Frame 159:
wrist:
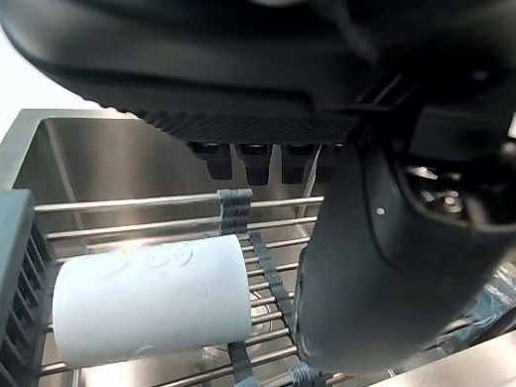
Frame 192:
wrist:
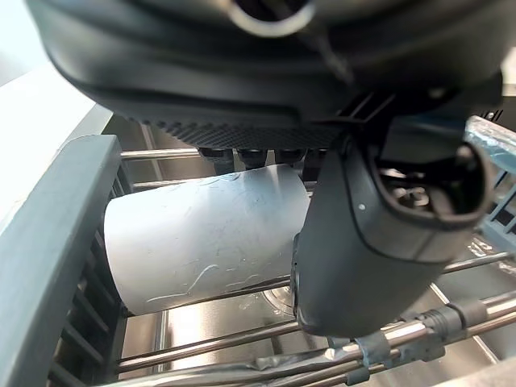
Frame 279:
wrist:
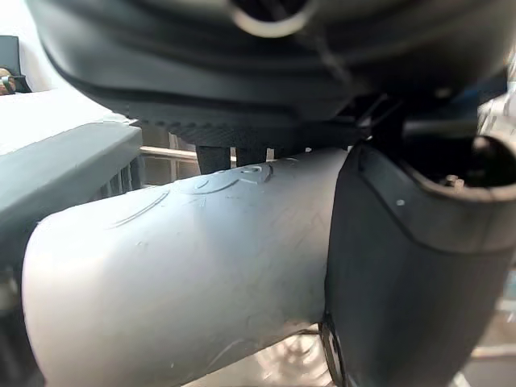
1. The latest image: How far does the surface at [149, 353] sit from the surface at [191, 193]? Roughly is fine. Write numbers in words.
Two inches.
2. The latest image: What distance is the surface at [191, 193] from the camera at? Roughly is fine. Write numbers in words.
Three inches.
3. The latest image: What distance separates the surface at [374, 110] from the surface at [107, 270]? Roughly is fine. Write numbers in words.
Three inches.
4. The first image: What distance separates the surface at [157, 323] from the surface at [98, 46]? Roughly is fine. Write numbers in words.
Seven inches.
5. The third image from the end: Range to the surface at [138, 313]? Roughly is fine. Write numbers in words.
Seven inches.
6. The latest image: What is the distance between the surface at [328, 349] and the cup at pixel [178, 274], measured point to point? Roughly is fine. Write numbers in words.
Two inches.
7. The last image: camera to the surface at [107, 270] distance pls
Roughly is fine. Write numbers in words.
Three inches.
